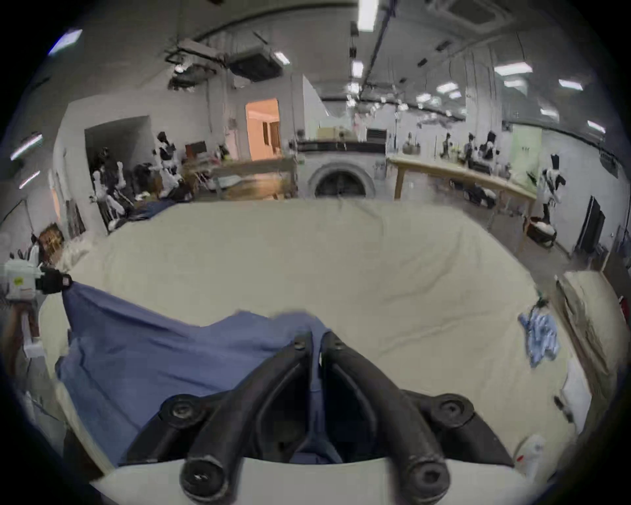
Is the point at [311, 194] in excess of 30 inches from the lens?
Yes

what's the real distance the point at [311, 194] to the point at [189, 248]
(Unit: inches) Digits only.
36.7

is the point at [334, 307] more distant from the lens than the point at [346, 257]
No

